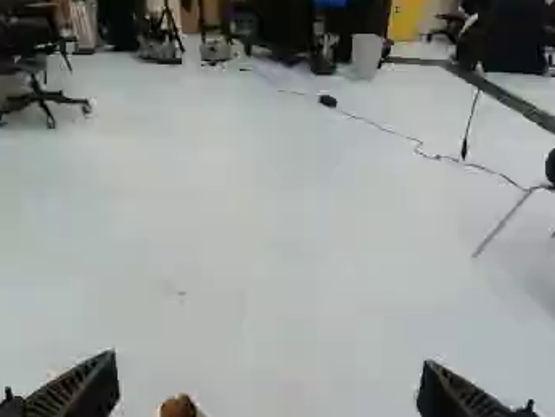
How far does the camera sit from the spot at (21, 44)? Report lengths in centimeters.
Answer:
Maybe 233.3 centimeters.
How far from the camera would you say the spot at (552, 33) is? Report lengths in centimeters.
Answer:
The camera is 584.1 centimeters from the spot at (552, 33).
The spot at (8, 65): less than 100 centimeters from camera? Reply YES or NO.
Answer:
NO
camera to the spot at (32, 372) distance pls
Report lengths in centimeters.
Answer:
I'd say 107.7 centimeters.
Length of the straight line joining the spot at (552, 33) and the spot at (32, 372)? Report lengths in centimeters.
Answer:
They're about 718.8 centimeters apart.
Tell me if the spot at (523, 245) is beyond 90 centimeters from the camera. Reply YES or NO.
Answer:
YES
